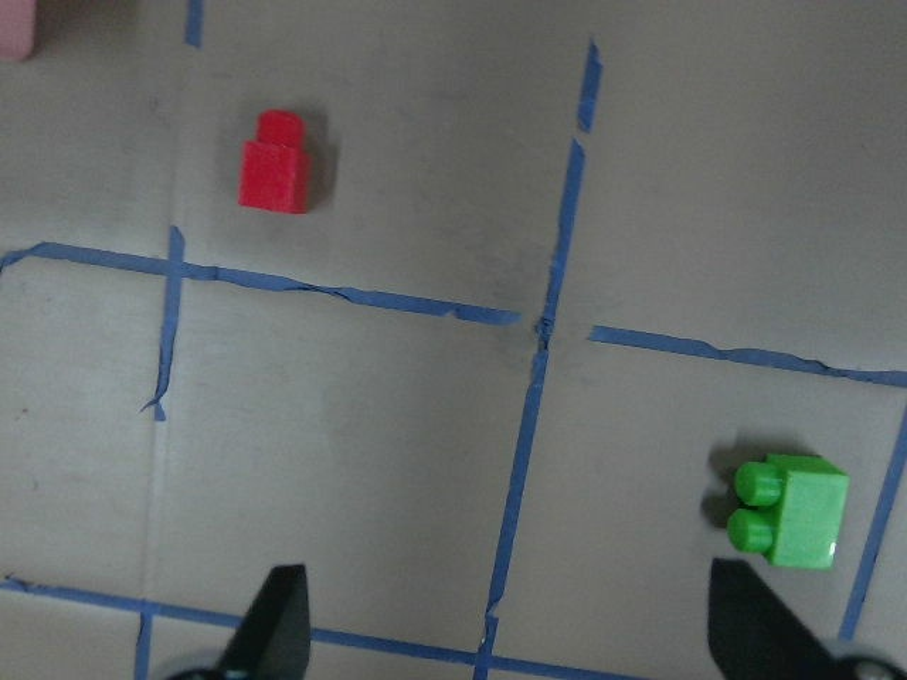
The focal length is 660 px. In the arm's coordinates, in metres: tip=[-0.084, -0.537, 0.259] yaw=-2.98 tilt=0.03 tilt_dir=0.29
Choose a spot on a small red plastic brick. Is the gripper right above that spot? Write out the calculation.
Small red plastic brick: at (275, 162)
Where the gripper would land: (488, 381)
Offset right in the picture ≈ -0.119 m
Offset up in the picture ≈ 0.136 m
Picture right, in the arm's axes = (cos(yaw), sin(yaw)) = (cos(-2.98), sin(-2.98)) = (-0.987, -0.161)
Picture up, in the arm's axes = (-sin(yaw), cos(yaw)) = (0.161, -0.987)
Move = offset right × picture right + offset up × picture up = -0.119 × (-0.987, -0.161) + 0.136 × (0.161, -0.987) = (0.139, -0.115) m
New position = tip + move = (-0.084, -0.537) + (0.139, -0.115) = (0.055, -0.652) m
Distance to move = √(0.139² + (-0.115)²) = 0.180 m
Lined up (within 0.02 m)? 0.180 ≥ 0.02, so no
